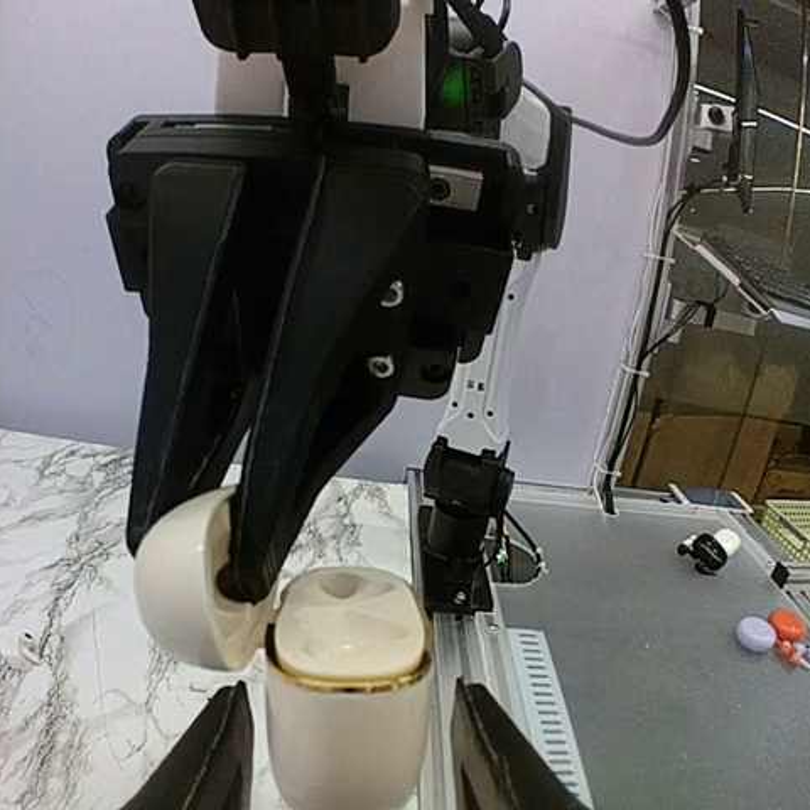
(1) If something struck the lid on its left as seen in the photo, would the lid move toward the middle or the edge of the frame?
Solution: the middle
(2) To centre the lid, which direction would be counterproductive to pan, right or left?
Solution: right
